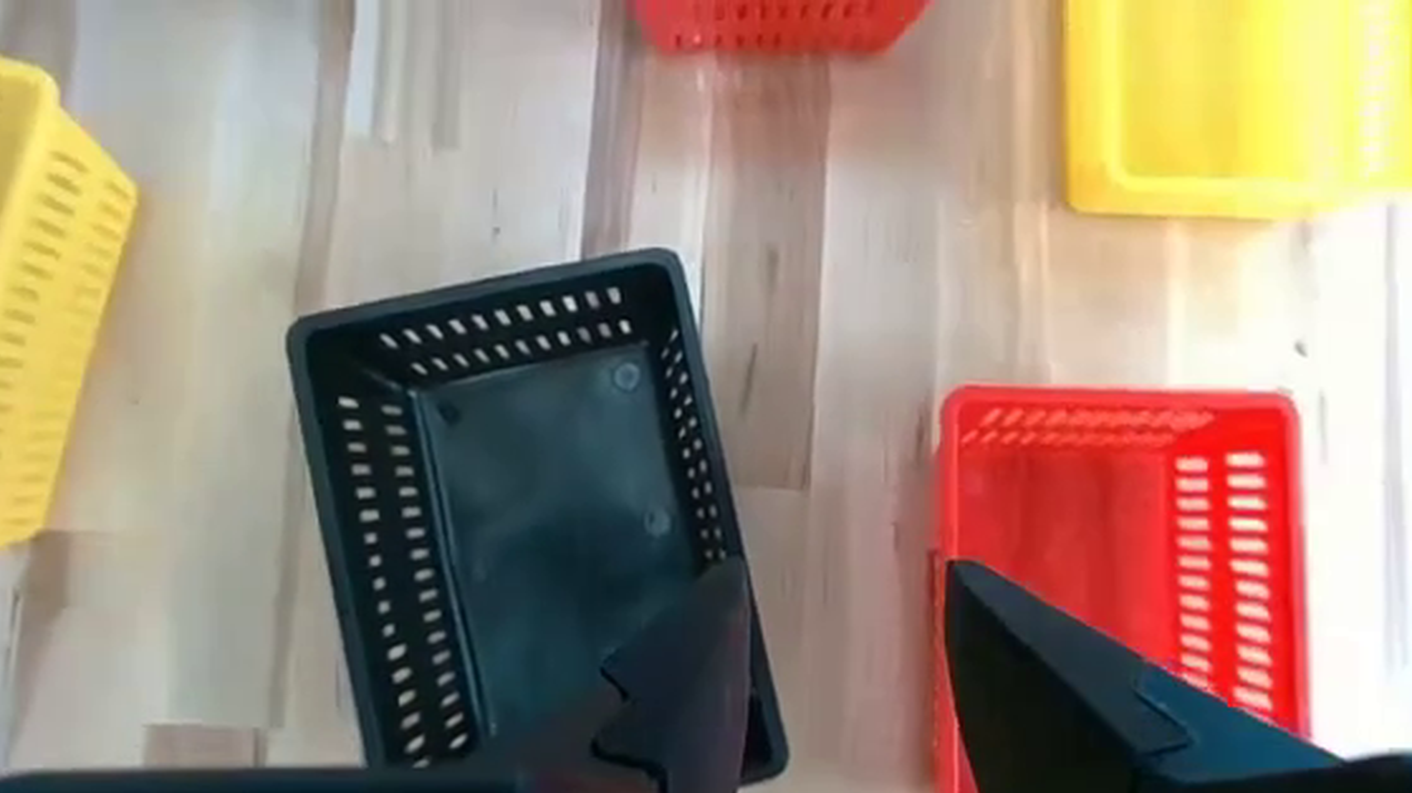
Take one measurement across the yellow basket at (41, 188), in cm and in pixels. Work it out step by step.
Actual size ≈ 14.2 cm
Edge pixels: (45, 77), (45, 521)
Size in pixels = 521 − 77 = 444 px
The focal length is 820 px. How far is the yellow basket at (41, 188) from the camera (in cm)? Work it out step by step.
Distance = focal length × actual size ÷ size in pixels = 820 × 14.2 ÷ 444 = 26.2 cm
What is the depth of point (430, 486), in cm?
28.3
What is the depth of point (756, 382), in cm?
29.9
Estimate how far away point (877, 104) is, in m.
0.31
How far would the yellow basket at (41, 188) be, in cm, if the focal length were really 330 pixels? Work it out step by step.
Distance = focal length × actual size ÷ size in pixels = 330 × 14.2 ÷ 444 = 10.6 cm
